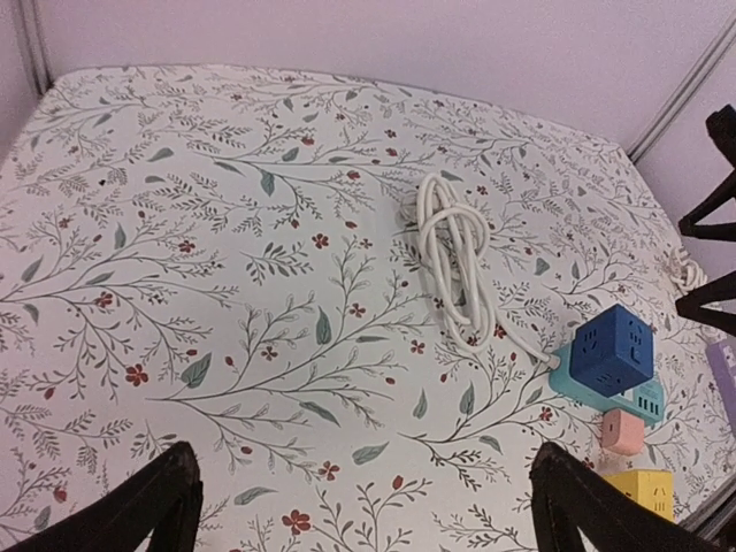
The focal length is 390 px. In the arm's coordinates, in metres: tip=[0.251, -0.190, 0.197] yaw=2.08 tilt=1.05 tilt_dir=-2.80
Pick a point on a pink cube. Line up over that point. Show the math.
Pink cube: pixel (622, 437)
Where the gripper would land: (291, 489)
Gap right in the image: about 0.312 m
Gap up in the image: about 0.026 m
Image right, in the arm's axes = (cos(yaw), sin(yaw)) = (cos(2.08), sin(2.08)) = (-0.487, 0.873)
Image up, in the arm's axes = (-sin(yaw), cos(yaw)) = (-0.873, -0.487)
Move = gap right * image right + gap up * image up = 0.312 * (-0.487, 0.873) + 0.026 * (-0.873, -0.487) = (-0.175, 0.260) m
Goal = tip + move = (0.251, -0.190) + (-0.175, 0.260) = (0.076, 0.070) m
Distance to move = sqrt((-0.175)^2 + 0.260^2) = 0.313 m
Lined up before moving (within 0.02 m)? 0.313 >= 0.02, so no
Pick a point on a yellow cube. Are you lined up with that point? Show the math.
Yellow cube: pixel (650, 488)
Where the gripper would land: (291, 489)
Gap right in the image: about 0.303 m
Gap up in the image: about -0.030 m
Image right, in the arm's axes = (cos(yaw), sin(yaw)) = (cos(2.08), sin(2.08)) = (-0.487, 0.873)
Image up, in the arm's axes = (-sin(yaw), cos(yaw)) = (-0.873, -0.487)
Move = gap right * image right + gap up * image up = 0.303 * (-0.487, 0.873) + (-0.030) * (-0.873, -0.487) = (-0.121, 0.279) m
Goal = tip + move = (0.251, -0.190) + (-0.121, 0.279) = (0.130, 0.089) m
Distance to move = sqrt((-0.121)^2 + 0.279^2) = 0.304 m
Lined up (within 0.02 m)? 0.304 >= 0.02, so no
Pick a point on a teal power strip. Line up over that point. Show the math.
Teal power strip: pixel (642, 401)
Where the gripper would land: (291, 489)
Gap right in the image: about 0.355 m
Gap up in the image: about 0.061 m
Image right, in the arm's axes = (cos(yaw), sin(yaw)) = (cos(2.08), sin(2.08)) = (-0.487, 0.873)
Image up, in the arm's axes = (-sin(yaw), cos(yaw)) = (-0.873, -0.487)
Move = gap right * image right + gap up * image up = 0.355 * (-0.487, 0.873) + 0.061 * (-0.873, -0.487) = (-0.226, 0.280) m
Goal = tip + move = (0.251, -0.190) + (-0.226, 0.280) = (0.025, 0.090) m
Distance to move = sqrt((-0.226)^2 + 0.280^2) = 0.360 m
Lined up before moving (within 0.02 m)? 0.360 >= 0.02, so no
